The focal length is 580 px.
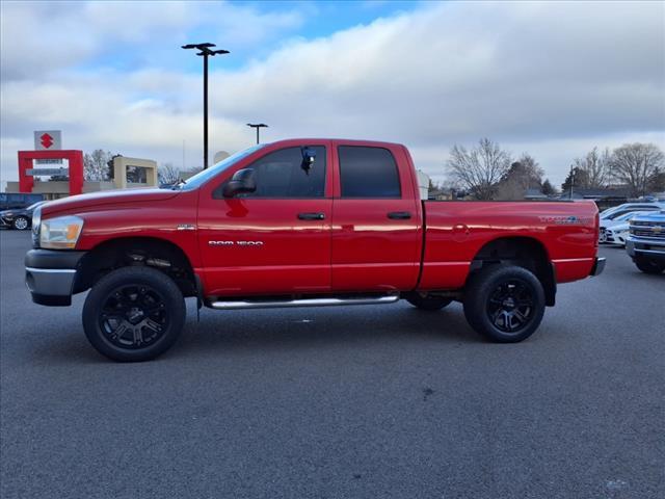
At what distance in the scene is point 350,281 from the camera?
5.69 m

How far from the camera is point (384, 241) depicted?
566cm

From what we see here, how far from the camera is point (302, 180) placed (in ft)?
18.6

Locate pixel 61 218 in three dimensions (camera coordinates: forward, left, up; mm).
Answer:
(5117, 2397, 271)

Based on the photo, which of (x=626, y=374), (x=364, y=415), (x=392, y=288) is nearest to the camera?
(x=364, y=415)

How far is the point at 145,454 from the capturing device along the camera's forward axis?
342cm

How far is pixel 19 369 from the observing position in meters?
5.09

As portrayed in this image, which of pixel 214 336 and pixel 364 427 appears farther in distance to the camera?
pixel 214 336

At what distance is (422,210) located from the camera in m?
5.82

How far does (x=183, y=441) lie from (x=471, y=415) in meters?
1.94

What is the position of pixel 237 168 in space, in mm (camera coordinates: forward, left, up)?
(5508, 906, 768)

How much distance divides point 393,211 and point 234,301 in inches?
69.7

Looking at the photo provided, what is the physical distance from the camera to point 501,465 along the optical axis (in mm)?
3289

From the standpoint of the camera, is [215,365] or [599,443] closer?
[599,443]

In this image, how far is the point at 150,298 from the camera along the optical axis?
531cm

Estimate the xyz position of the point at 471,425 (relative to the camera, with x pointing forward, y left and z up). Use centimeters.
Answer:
(384, -92, -117)

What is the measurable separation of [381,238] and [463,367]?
1.44m

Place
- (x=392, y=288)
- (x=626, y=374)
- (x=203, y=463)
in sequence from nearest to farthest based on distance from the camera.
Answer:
1. (x=203, y=463)
2. (x=626, y=374)
3. (x=392, y=288)

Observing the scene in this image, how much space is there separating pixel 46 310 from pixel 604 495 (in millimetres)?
7126

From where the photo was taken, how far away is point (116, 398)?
14.3ft

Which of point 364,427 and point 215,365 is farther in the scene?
point 215,365

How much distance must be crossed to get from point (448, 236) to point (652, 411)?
2427 mm

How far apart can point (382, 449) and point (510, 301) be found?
312 cm
